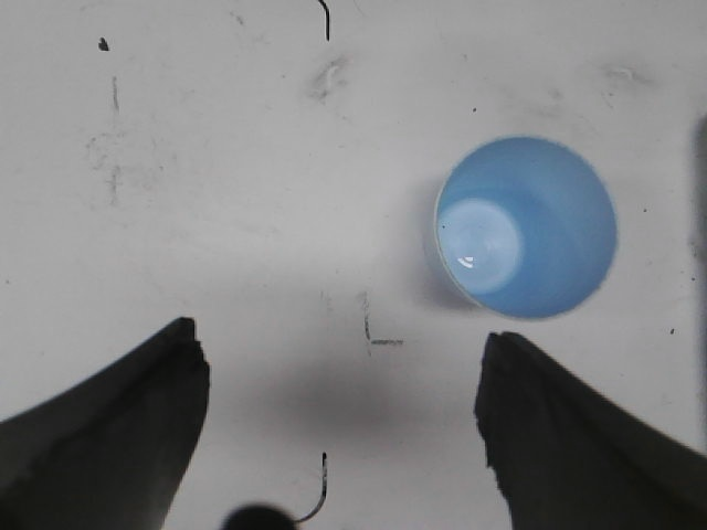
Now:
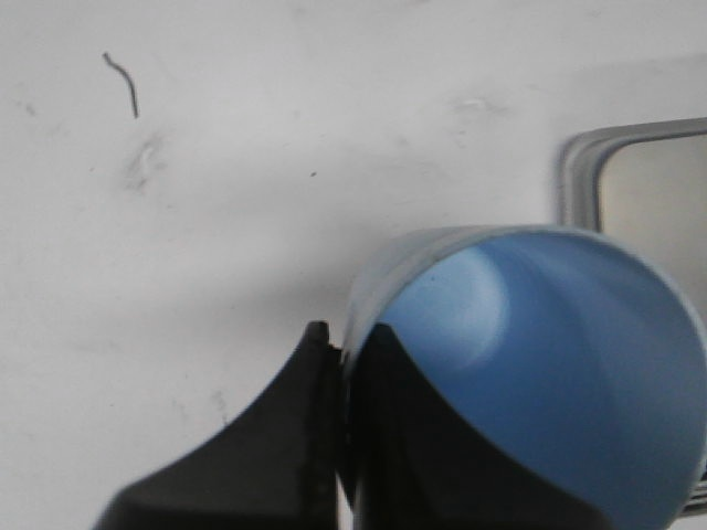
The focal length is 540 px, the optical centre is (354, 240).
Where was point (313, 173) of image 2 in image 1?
[473, 109]
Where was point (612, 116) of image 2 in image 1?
out of view
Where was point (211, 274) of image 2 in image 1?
[372, 183]
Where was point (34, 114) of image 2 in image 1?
[244, 24]
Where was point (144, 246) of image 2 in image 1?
[316, 149]
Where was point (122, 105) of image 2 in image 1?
[318, 28]
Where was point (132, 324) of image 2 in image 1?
[294, 216]
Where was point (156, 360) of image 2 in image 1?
[310, 253]
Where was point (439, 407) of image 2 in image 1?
on the gripper
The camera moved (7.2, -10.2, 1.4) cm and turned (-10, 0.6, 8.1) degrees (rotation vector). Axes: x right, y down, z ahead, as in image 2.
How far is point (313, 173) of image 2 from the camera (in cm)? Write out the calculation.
Match in image 1: (473, 109)
Lens distortion: small
With the camera's turn undone = (473, 109) rotated by (10, -0.6, -8.1) degrees = (447, -12)
Disparity in y = -12 - 173 = -185 px
Pixels from centre = -12 - 240 = -252 px
Depth = (focal length · move down - pixels from centre · move ahead) / disparity = (540 · (-10.2) - (-252) · 1.4) / (-185) = (-5508 - (-352.8)) / (-185) = -5155.2 / (-185) = 27.9 cm
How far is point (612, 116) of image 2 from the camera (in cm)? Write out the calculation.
Match in image 1: out of view, so can't triangulate
Estimated depth ≈ 28.6 cm
